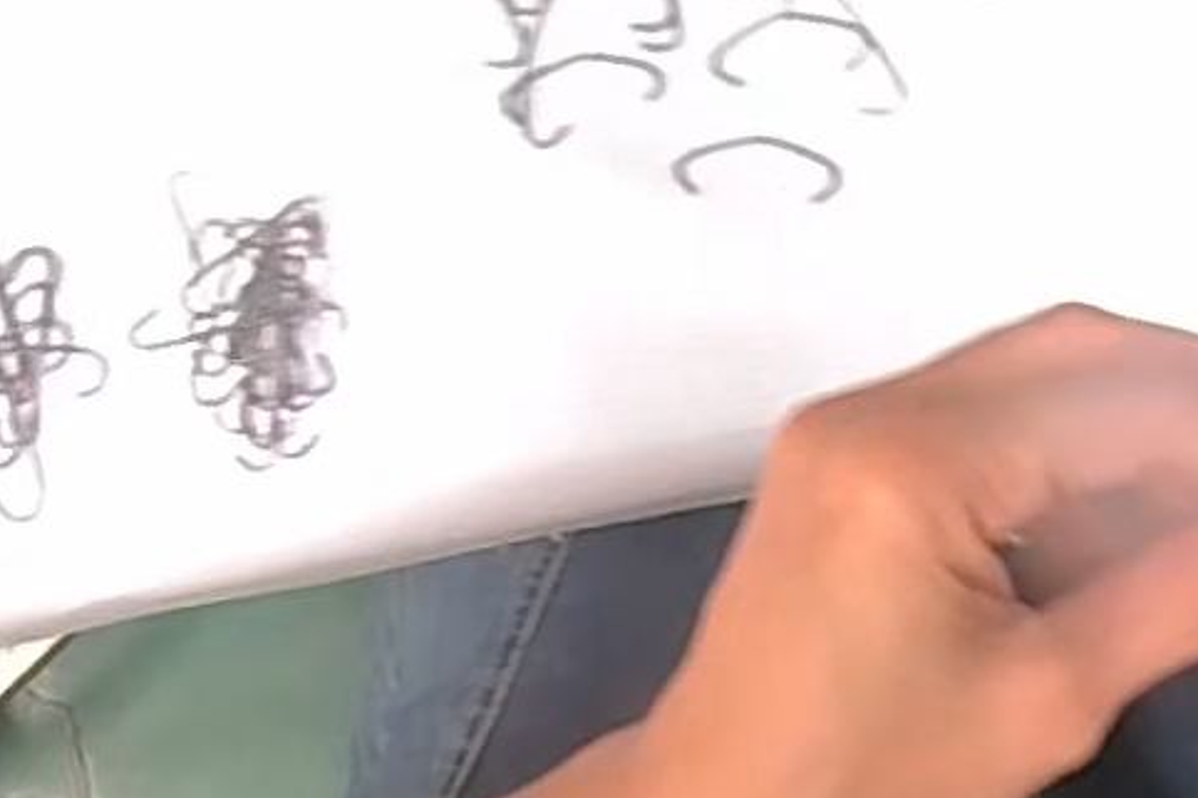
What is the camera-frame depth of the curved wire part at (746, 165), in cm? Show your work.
Edges: (672, 162), (844, 175)
True size across the view: about 4.2 cm
Apparent size = sqrt((844 - 672)^2 + (175 - 162)^2) = 172 px
Focal length: about 1460 px
Distance from the camera = focal length * true size / apparent size = 1460 * 4.2 / 172 = 35.7 cm
